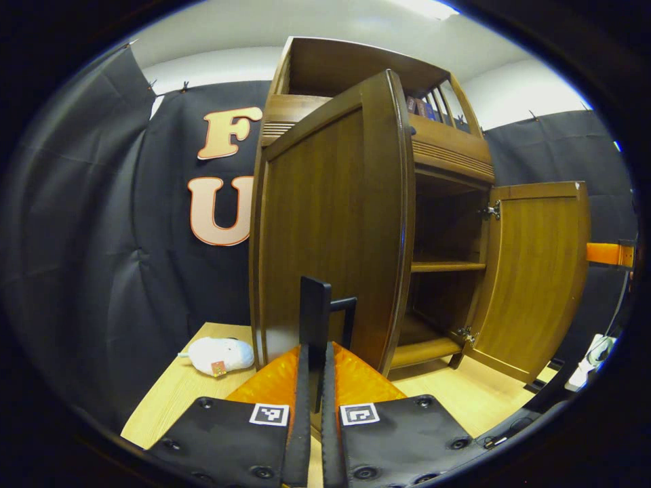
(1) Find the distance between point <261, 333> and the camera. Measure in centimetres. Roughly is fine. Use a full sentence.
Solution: In this image, the depth of point <261, 333> is roughly 37 cm.
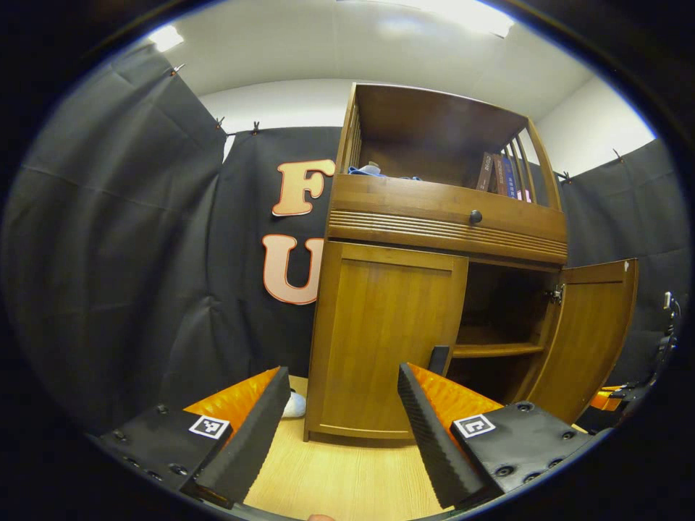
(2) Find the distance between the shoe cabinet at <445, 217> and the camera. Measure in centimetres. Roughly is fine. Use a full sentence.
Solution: In this image, the depth of the shoe cabinet at <445, 217> is roughly 42 cm.
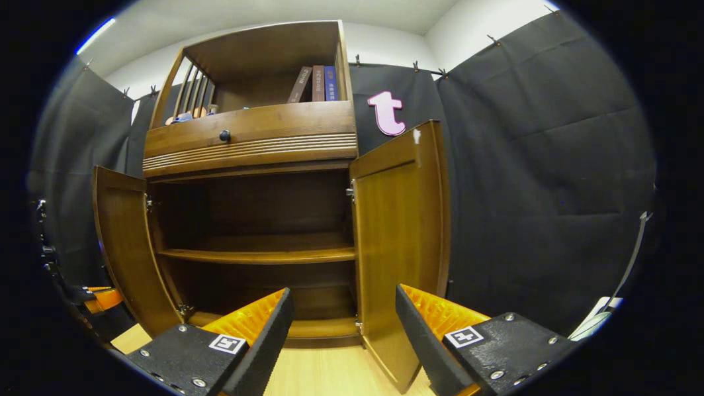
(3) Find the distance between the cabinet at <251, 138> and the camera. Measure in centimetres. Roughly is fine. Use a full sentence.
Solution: In this image, the depth of the cabinet at <251, 138> is roughly 40 cm.
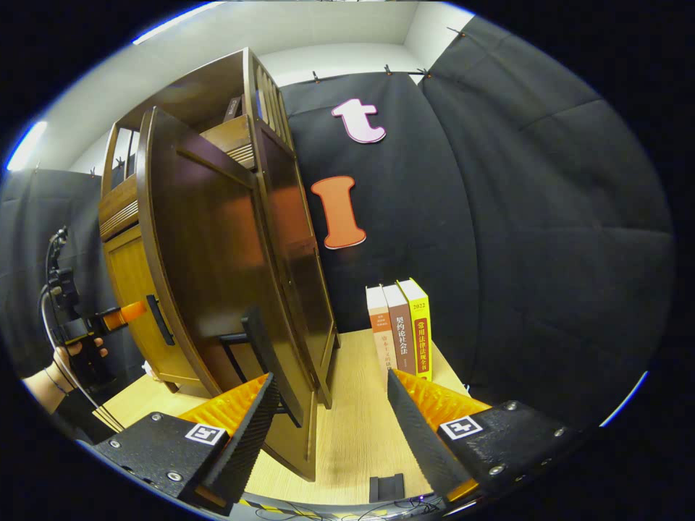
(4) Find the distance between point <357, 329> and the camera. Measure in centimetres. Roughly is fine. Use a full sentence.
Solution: In this image, the depth of point <357, 329> is roughly 98 cm.
